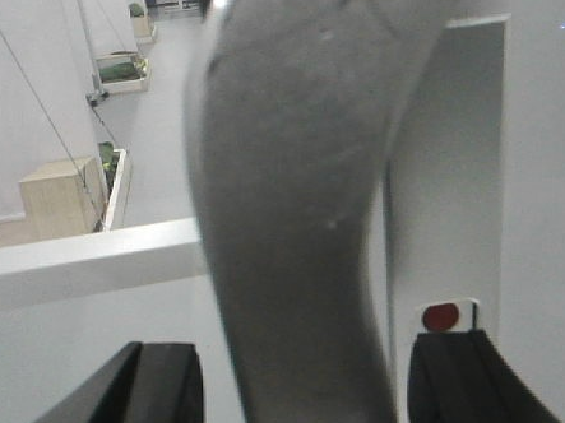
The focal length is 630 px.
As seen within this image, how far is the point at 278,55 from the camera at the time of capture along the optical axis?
2.72 inches

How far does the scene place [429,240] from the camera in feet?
0.74

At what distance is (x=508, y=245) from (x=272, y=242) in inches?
6.70

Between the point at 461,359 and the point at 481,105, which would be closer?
the point at 461,359

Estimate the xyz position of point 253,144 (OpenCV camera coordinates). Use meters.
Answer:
(-0.003, -0.008, 0.072)

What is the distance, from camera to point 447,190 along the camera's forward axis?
219 millimetres

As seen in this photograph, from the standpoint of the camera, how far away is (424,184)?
0.718ft

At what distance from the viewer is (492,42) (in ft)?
0.65

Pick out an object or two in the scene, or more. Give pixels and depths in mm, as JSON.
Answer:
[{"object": "curved grey metal pull handle", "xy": [291, 218], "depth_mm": 77}]

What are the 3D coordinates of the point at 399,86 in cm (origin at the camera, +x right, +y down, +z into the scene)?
(1.4, -1.5, 7.4)

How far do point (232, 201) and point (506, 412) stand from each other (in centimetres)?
4.8

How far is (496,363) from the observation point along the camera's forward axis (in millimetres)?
98

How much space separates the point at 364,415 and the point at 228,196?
0.04 metres

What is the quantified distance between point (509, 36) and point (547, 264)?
0.09 metres

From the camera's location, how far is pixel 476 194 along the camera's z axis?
0.22 metres

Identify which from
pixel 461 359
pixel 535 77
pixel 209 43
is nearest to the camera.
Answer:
pixel 209 43

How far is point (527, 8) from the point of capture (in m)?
0.20

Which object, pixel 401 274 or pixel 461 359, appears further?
pixel 401 274
